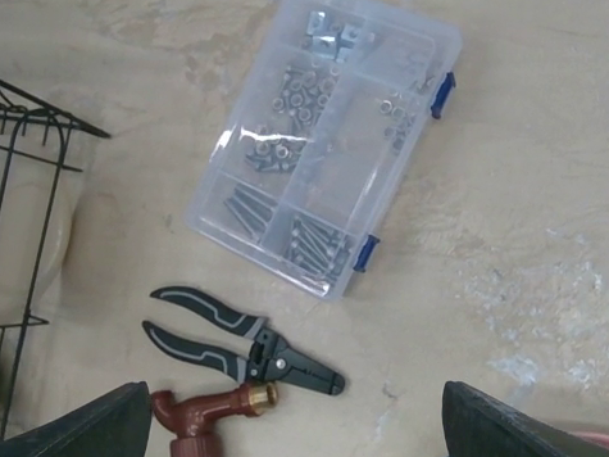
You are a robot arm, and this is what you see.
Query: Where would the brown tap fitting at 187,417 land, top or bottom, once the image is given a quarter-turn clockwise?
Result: top
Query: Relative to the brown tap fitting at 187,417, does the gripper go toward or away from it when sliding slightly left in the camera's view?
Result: toward
